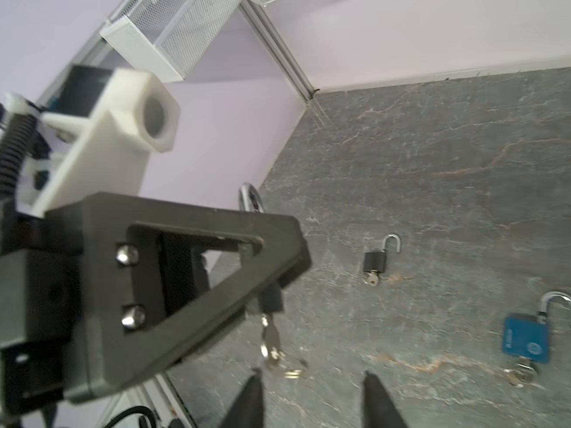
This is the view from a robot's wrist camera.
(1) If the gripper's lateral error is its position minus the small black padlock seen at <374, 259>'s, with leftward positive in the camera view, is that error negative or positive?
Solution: positive
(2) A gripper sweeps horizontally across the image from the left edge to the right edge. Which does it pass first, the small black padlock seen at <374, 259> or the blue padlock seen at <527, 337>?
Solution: the small black padlock
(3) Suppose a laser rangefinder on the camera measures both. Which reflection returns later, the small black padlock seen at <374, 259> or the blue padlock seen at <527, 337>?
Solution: the small black padlock
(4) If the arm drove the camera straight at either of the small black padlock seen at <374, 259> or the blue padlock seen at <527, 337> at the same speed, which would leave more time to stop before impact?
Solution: the small black padlock
